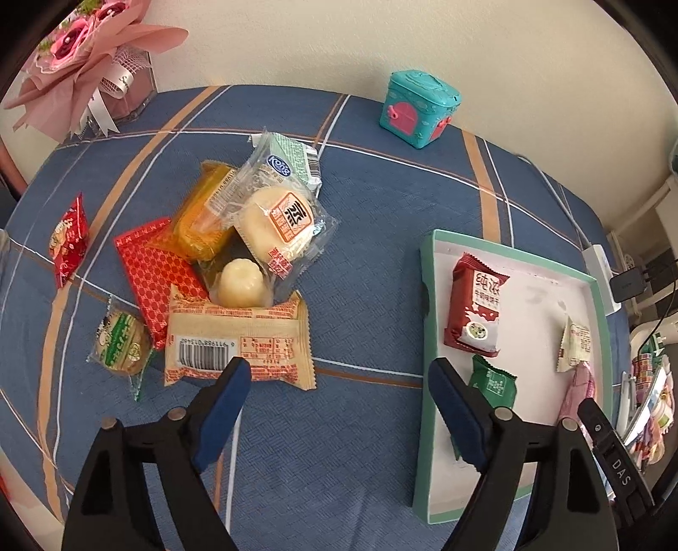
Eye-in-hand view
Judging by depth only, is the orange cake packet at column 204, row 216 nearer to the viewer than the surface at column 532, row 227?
yes

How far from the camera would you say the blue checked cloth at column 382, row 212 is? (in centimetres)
Roughly 23.1 centimetres from the viewpoint.

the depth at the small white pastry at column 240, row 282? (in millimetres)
Around 156 millimetres.

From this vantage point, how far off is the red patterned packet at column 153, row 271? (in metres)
Roughly 0.166 metres from the viewpoint.

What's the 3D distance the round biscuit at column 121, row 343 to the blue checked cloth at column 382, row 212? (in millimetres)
Somewhere around 247 millimetres.

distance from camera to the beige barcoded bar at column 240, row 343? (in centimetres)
Close to 13.8 centimetres.

